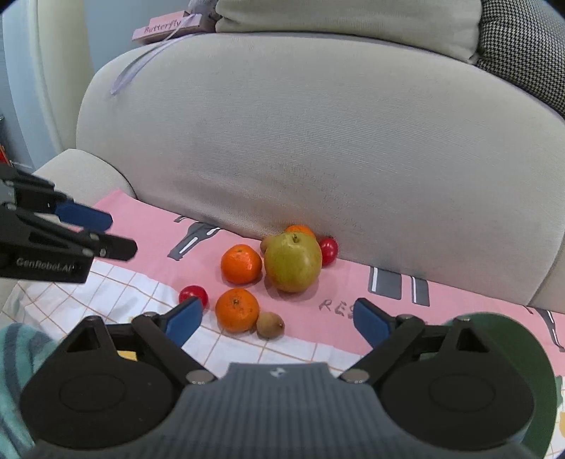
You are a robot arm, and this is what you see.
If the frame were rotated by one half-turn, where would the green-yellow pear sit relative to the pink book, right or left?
left
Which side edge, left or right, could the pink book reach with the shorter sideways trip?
left
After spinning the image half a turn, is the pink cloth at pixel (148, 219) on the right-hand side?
yes
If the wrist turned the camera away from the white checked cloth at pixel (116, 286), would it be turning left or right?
right
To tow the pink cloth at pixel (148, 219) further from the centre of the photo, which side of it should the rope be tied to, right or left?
left
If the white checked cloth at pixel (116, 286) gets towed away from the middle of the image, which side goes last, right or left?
right
